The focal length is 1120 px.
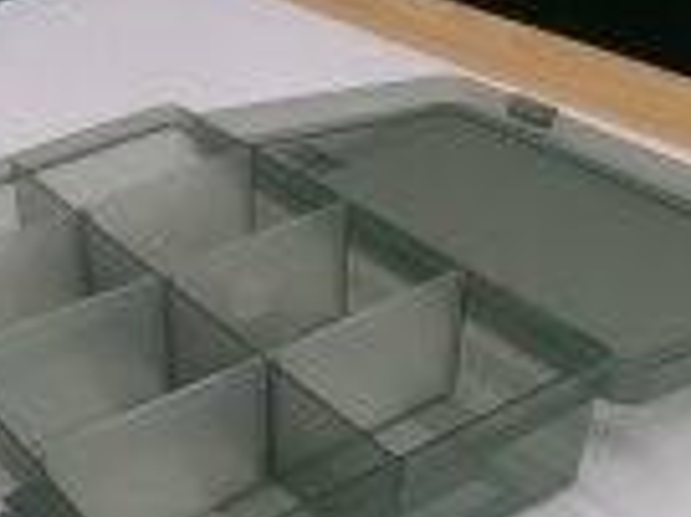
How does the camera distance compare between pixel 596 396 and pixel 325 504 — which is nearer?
pixel 325 504

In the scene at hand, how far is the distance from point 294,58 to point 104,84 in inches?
3.61

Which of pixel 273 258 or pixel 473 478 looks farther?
pixel 273 258

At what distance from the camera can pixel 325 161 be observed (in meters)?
0.414

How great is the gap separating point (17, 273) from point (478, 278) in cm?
13.5

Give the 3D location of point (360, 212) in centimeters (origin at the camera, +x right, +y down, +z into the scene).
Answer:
(0.3, -1.3, 33.5)

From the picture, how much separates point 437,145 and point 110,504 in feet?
0.764

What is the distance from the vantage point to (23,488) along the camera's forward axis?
9.35 inches

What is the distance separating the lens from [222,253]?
1.027ft

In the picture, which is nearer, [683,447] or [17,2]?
[683,447]

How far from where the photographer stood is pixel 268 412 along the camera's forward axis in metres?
0.276

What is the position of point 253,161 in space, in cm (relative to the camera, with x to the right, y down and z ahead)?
(-3.1, -3.1, 37.1)

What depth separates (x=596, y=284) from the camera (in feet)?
1.202

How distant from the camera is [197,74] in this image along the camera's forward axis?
21.13 inches

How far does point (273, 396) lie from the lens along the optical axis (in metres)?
0.273

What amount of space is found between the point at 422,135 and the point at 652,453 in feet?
0.606

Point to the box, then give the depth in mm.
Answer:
[268,365], 269 mm

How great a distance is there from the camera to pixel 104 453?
250mm
